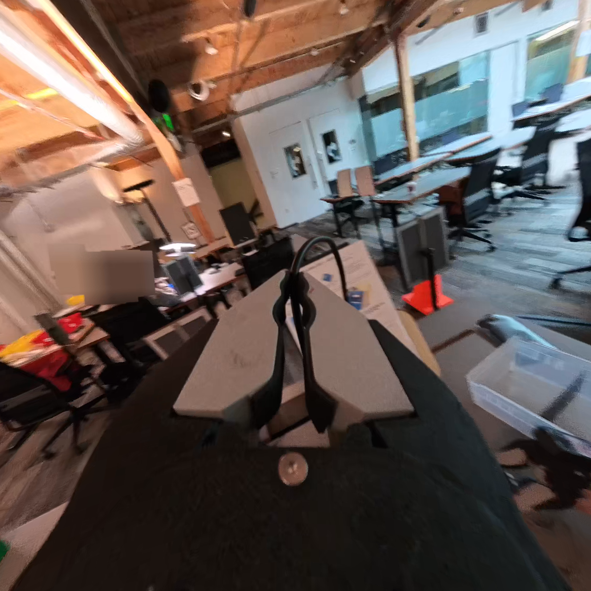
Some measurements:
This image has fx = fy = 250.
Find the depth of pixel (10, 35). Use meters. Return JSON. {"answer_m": 1.486}
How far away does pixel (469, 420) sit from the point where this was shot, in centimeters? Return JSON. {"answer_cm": 6.3}
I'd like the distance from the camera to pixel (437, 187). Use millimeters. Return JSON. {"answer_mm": 2683}
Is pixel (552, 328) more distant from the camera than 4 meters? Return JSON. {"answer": false}
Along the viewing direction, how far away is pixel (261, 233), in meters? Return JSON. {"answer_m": 4.080}
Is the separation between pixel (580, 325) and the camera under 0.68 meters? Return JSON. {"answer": false}
